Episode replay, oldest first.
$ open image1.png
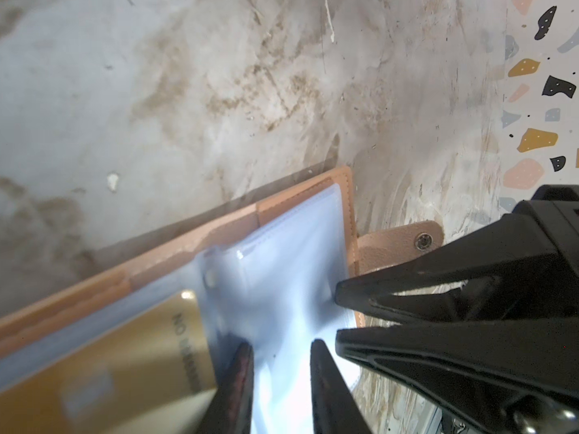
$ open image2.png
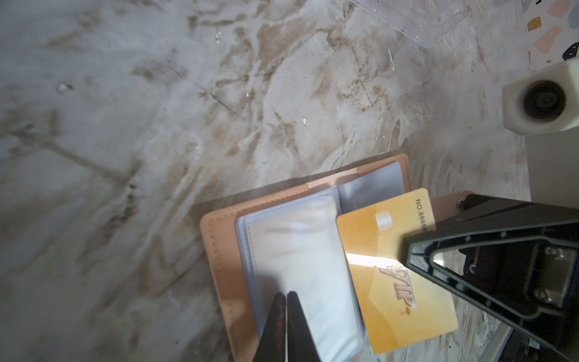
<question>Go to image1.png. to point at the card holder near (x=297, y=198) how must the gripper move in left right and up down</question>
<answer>0.6 cm right, 3.8 cm up.</answer>
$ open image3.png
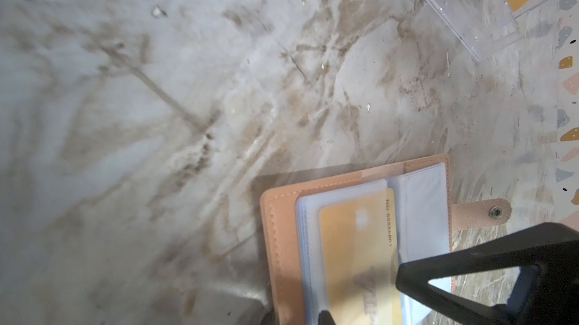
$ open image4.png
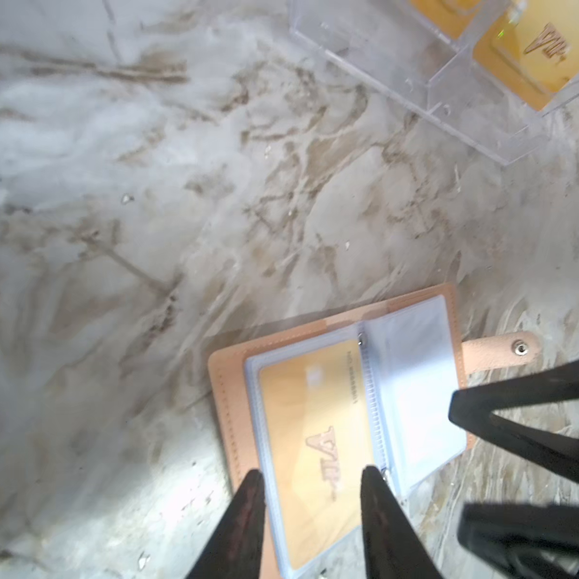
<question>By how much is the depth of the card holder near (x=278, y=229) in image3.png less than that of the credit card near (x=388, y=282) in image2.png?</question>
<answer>2.8 cm.</answer>
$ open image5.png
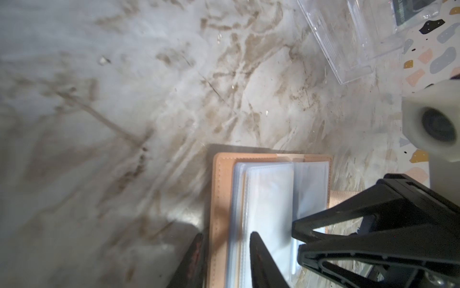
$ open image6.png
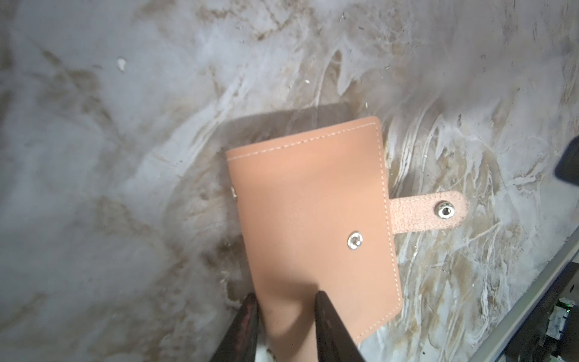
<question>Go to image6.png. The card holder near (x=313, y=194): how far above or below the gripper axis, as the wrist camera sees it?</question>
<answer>4.7 cm up.</answer>
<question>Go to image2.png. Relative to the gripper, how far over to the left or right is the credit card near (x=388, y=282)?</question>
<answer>6.0 cm right.</answer>
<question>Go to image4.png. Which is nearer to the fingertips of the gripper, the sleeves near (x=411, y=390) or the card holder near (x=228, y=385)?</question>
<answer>The card holder.</answer>
